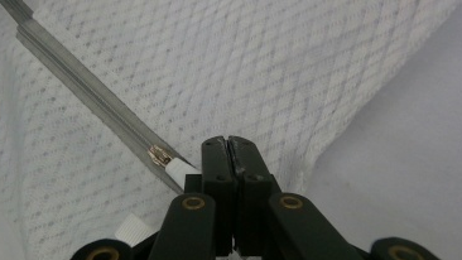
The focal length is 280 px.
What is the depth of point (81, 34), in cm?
16.0
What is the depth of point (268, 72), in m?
0.128
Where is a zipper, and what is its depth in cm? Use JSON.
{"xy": [148, 147], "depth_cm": 11.8}
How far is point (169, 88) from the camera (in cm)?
12.9
